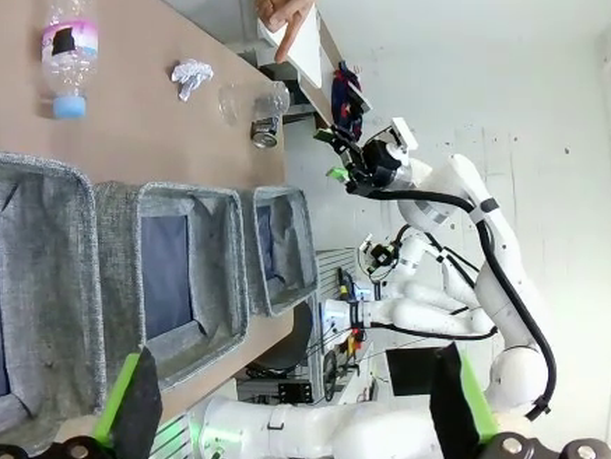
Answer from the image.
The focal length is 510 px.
Estimate the real-world distance between the point at [339, 333] and the point at [362, 293]. Answer: It's about 0.33 m.
is the camera less than 1 m away from the point at [339, 333]
Write 1 for yes and 0 for no. Answer: 0
I want to know how far the point at [417, 298] is from the camera. Answer: Depth: 2.40 m.
